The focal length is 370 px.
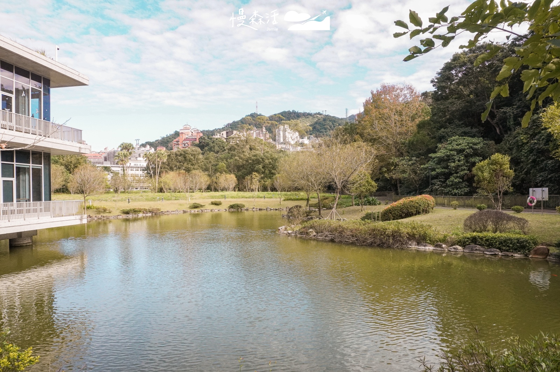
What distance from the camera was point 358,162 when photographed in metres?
24.6

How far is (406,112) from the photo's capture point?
4262cm

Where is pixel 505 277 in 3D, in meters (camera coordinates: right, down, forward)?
(7.01, 2.86, 11.39)

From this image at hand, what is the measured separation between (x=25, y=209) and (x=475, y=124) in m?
36.5

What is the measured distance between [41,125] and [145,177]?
5785 centimetres

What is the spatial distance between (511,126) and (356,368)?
3098cm

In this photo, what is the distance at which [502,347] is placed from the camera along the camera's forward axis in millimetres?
6488

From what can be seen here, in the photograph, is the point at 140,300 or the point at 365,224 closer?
the point at 140,300

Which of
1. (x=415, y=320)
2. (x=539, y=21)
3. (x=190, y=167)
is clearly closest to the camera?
(x=539, y=21)

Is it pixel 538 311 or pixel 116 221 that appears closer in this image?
pixel 538 311

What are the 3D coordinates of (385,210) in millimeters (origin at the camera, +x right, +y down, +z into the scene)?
(7177, 1637, 24875)

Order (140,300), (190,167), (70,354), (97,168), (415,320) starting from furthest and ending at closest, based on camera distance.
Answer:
(190,167) → (97,168) → (140,300) → (415,320) → (70,354)

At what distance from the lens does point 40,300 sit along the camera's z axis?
9500mm

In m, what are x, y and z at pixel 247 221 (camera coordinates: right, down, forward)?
(-2.80, 3.12, 32.03)

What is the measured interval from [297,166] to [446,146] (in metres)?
13.4

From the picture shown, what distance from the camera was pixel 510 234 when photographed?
15.1 m

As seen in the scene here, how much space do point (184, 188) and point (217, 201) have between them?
7910 millimetres

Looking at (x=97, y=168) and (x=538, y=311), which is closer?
(x=538, y=311)

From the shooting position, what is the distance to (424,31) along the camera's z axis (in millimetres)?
2381

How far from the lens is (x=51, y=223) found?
15.6 m

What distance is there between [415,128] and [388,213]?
67.0 feet

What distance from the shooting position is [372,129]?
4384 cm

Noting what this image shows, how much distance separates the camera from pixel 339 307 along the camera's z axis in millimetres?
8844
